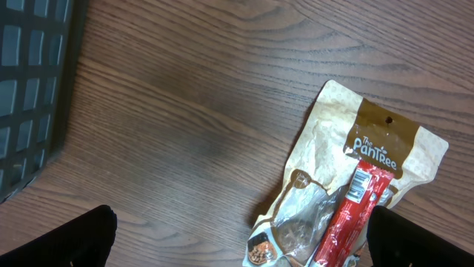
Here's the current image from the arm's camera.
To sit in the horizontal centre of the image, should the barcode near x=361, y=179 move right or left?
left
Holding the camera still, in which sideways direction must the grey plastic basket near x=41, y=23 be moved to be centred in the image?
right
Is the packet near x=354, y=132 at a distance of more than 4 inches from the gripper's fingertips, in a straight line? (Y/N)
Y
To bring the packet over to the grey plastic basket near x=41, y=23, does the robot need to move it down or up in the image?
up
Taking the packet as the starting point, is the barcode up or down in the frame?
down
